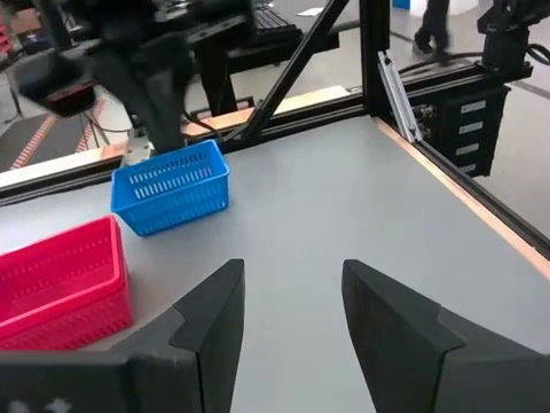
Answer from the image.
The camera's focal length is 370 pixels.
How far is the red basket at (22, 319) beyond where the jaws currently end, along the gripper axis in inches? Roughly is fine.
About 6 inches
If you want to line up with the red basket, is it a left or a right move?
Left
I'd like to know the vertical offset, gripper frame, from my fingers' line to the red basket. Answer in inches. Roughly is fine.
Down: 5 inches
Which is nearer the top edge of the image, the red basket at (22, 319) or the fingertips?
The fingertips
